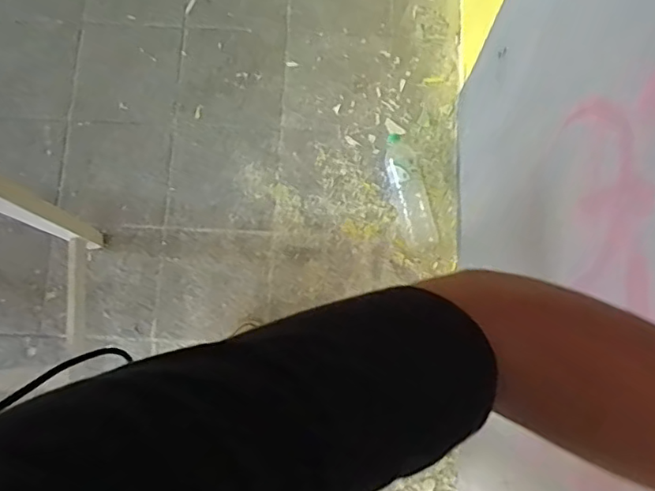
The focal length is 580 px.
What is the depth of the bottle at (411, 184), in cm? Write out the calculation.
Opposite edges: (390, 133), (423, 249)
Actual size ≈ 32.4 cm
Size in the image = √((423 − 390)² + (249 − 133)²) = 121 px
Distance from the camera = focal length × actual size ÷ size in the image = 580 × 32.4 ÷ 121 = 155.3 cm
